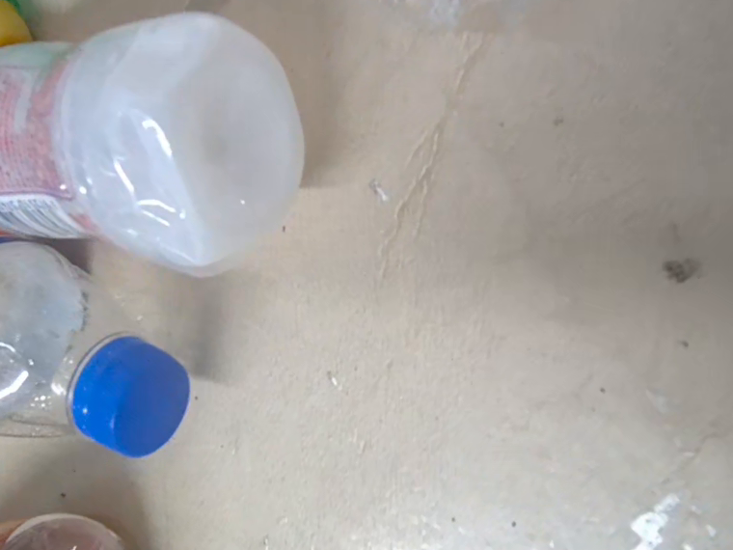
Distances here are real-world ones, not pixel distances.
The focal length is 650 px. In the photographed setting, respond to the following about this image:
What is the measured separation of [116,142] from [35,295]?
8.1 centimetres

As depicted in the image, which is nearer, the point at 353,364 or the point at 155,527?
the point at 353,364

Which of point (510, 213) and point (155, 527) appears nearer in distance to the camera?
point (510, 213)

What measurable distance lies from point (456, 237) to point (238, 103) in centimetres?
6.3

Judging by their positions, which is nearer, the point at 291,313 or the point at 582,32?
the point at 582,32

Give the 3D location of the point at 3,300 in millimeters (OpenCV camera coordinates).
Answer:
(-110, 8, 196)

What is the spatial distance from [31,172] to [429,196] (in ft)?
0.336

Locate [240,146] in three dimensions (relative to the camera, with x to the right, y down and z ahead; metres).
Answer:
(-0.029, -0.027, 0.150)

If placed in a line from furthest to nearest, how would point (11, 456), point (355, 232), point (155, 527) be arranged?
point (11, 456) → point (155, 527) → point (355, 232)

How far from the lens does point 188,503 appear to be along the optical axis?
0.223 metres

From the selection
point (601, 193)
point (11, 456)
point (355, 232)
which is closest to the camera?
point (601, 193)

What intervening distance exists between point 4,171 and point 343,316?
0.324ft

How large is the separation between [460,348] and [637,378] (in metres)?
0.043

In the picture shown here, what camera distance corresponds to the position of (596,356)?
0.153 metres

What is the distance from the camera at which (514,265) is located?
0.533ft

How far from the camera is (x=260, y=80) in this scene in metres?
0.153

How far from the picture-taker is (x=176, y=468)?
0.225 m

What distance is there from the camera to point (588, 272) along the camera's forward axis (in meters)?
0.154

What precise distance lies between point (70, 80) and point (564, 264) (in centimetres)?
12.3

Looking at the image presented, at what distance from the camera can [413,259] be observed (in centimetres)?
17.7

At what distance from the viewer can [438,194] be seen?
0.173 meters

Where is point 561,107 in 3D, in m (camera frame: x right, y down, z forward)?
(0.046, -0.037, 0.156)

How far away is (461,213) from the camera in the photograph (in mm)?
169
